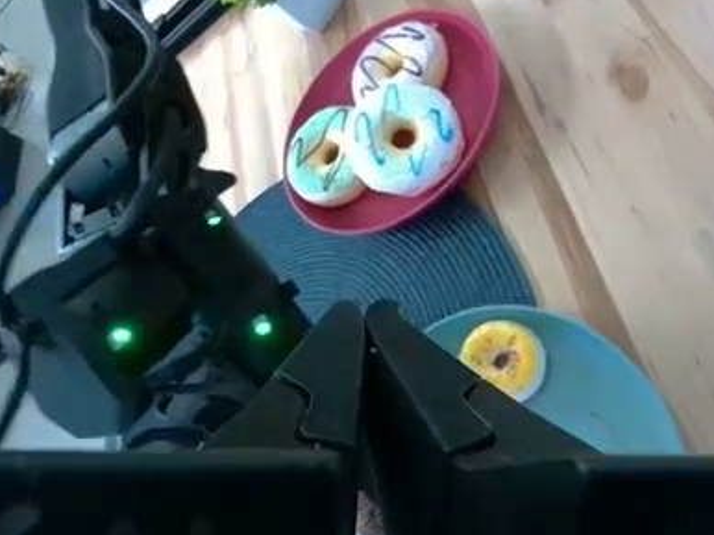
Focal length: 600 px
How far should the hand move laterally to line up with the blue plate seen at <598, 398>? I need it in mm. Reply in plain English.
In the left-right direction, the blue plate seen at <598, 398> is displaced from the claw by 142 millimetres right.
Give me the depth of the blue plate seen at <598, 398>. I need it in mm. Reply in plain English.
In camera coordinates, the blue plate seen at <598, 398> has a depth of 320 millimetres.
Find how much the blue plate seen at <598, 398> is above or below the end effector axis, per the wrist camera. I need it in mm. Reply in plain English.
To line the gripper up with the blue plate seen at <598, 398> in its own frame, it must move 139 millimetres down.
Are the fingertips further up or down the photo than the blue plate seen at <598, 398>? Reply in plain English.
The fingertips are further up in the photo.
